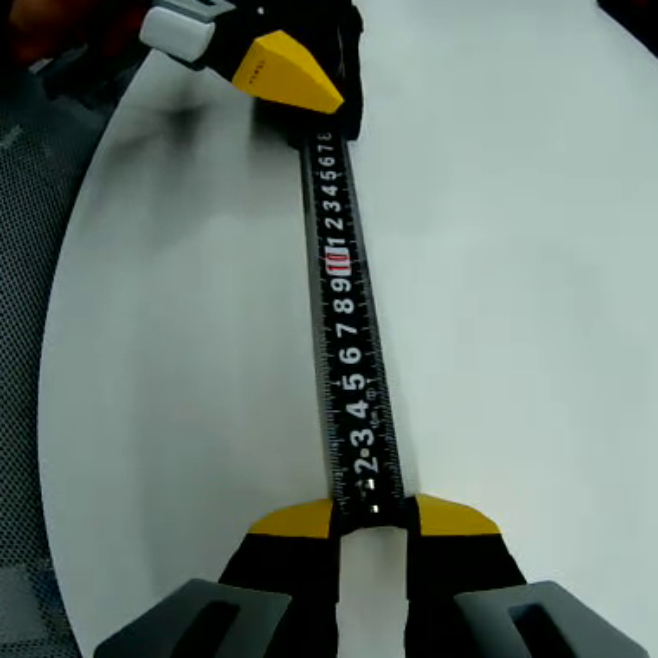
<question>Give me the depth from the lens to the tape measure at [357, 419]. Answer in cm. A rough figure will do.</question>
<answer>12</answer>
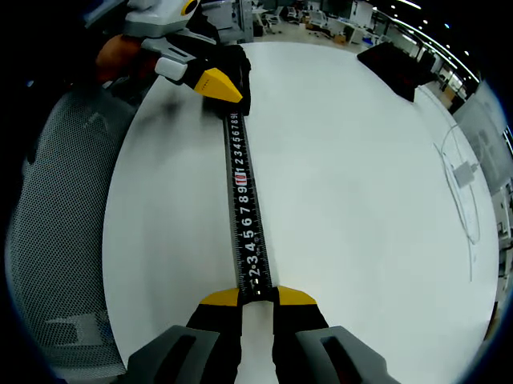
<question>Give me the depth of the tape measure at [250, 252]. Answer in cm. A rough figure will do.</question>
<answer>12</answer>
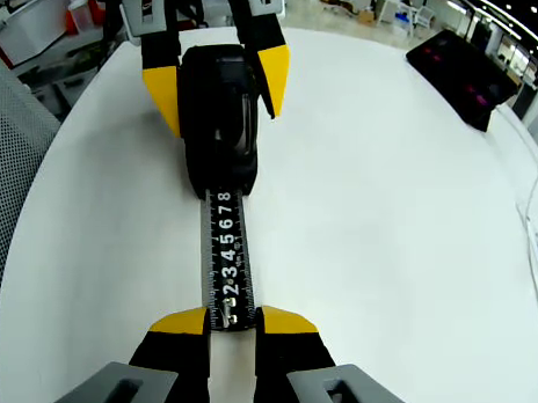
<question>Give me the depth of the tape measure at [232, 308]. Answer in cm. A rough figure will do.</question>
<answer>12</answer>
